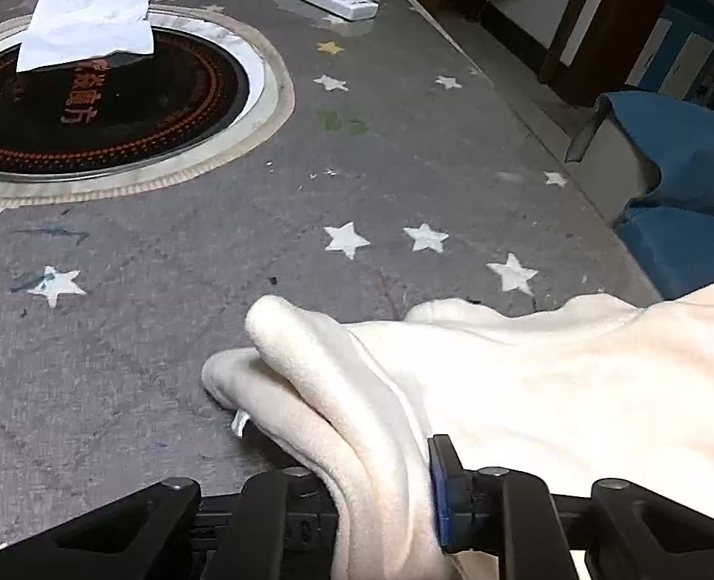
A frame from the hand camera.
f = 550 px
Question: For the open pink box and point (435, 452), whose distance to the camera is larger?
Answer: I don't see an open pink box.

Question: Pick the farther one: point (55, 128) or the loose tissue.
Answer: The loose tissue, by depth.

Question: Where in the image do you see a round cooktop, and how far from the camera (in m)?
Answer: (93, 113), 0.317 m

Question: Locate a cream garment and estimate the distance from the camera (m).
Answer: (538, 387), 0.204 m

